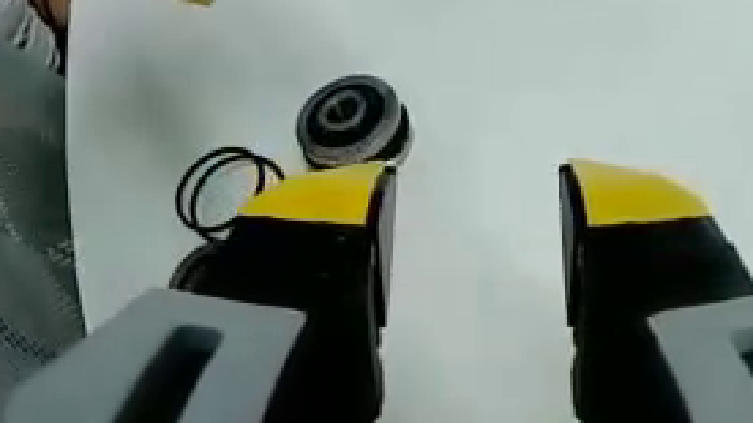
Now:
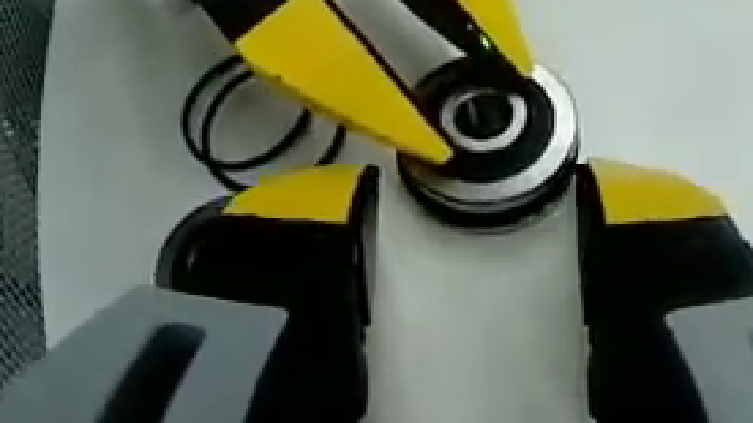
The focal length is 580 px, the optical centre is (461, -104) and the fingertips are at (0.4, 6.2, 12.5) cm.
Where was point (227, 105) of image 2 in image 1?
[209, 186]
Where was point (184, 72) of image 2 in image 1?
[179, 161]
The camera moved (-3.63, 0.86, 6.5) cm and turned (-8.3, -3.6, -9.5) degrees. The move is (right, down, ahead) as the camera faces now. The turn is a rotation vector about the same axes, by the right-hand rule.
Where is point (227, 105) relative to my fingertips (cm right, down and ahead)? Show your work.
Same point in image 1: (209, 186)
Lens distortion: too large to triangulate
Estimated depth ~ 15.6 cm
Right of the camera ~ -7.0 cm
Down from the camera ~ 6.3 cm
Offset = (right, down, depth) - fingertips = (-7.0, 6.3, 15.6) - (0.4, 6.2, 12.5) = (-7.4, 0.1, 3.1) cm
Between the fingers? no
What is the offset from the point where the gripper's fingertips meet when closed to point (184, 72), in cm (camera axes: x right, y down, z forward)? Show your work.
Same point in image 1: (179, 161)
Lens distortion: too large to triangulate
Estimated depth ~ 16.8 cm
Right of the camera ~ -9.1 cm
Down from the camera ~ 5.7 cm
Offset = (right, down, depth) - fingertips = (-9.1, 5.7, 16.8) - (0.4, 6.2, 12.5) = (-9.5, -0.5, 4.3) cm
Between the fingers? no
